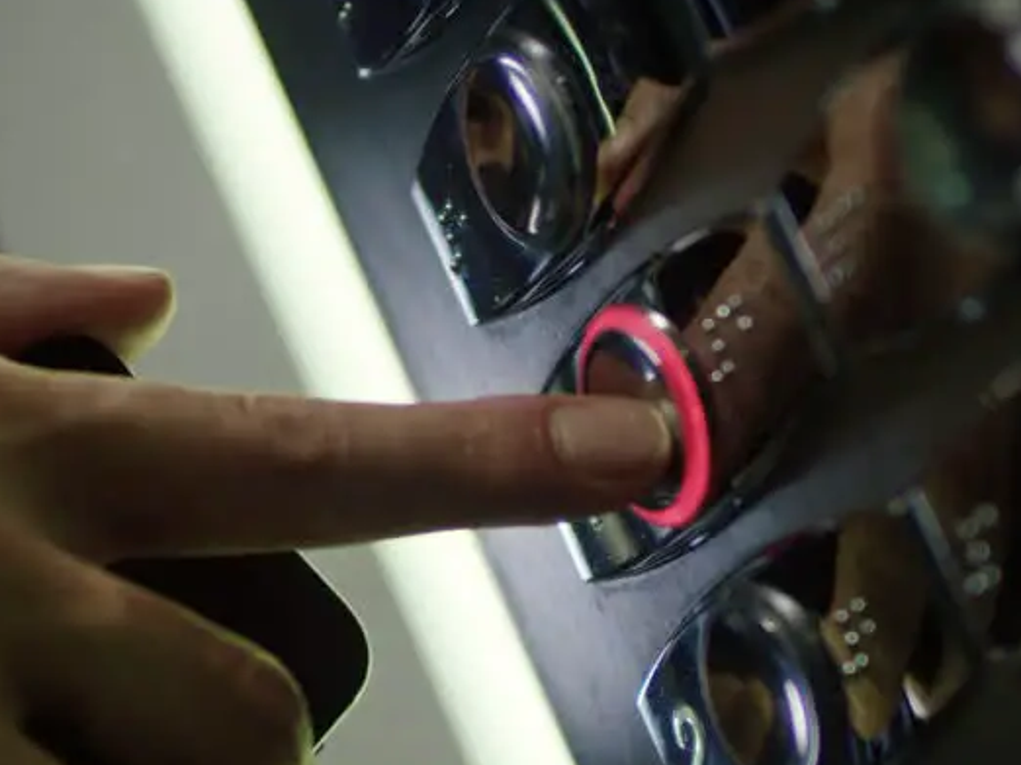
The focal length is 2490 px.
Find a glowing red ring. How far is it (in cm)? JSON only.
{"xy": [679, 405], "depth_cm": 34.3}
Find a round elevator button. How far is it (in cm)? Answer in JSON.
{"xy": [994, 112], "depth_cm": 27.7}
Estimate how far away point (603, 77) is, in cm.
34.9
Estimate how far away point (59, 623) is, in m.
0.32
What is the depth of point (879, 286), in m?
0.30
